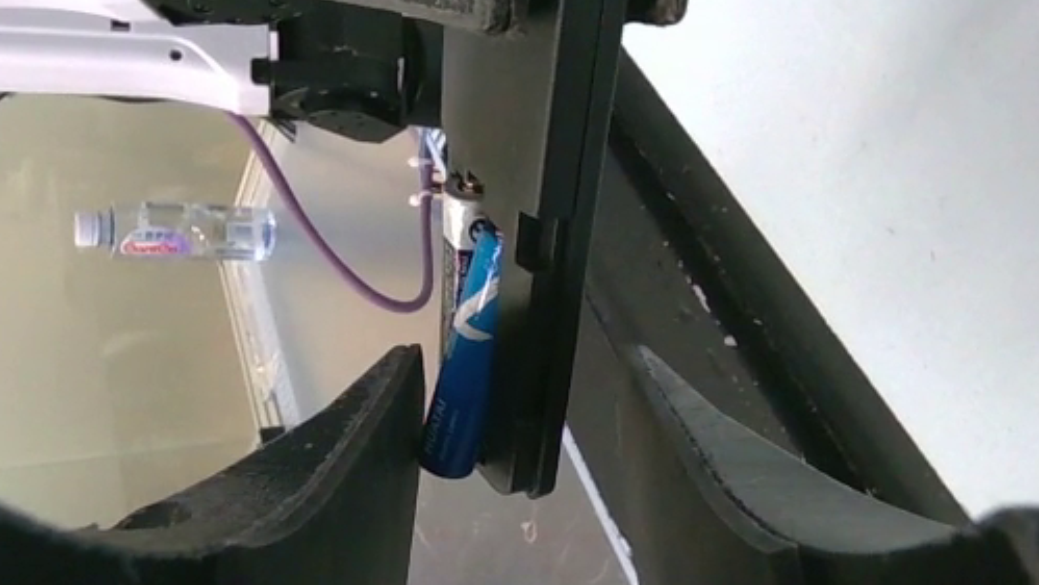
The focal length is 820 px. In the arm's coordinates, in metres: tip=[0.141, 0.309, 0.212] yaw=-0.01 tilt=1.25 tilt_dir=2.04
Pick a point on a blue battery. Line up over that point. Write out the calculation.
Blue battery: at (457, 423)
Going straight down, the gripper lands at: (1018, 352)
Offset right in the picture ≈ 0.009 m, after correcting for the viewing angle (in raw pixels, the point is left of the landing spot)
Offset up in the picture ≈ -0.011 m
Picture right, in the arm's axes = (cos(yaw), sin(yaw)) = (cos(-0.01), sin(-0.01)) = (1.000, -0.010)
Picture up, in the arm's axes = (-sin(yaw), cos(yaw)) = (0.010, 1.000)
Move = offset right × picture right + offset up × picture up = 0.009 × (1.000, -0.010) + (-0.011) × (0.010, 1.000) = (0.009, -0.011) m
Goal = tip + move = (0.141, 0.309) + (0.009, -0.011) = (0.150, 0.298) m
Distance to move = √(0.009² + (-0.011)²) = 0.014 m
Lined up before the move (within 0.02 m)? 0.014 < 0.02, so yes
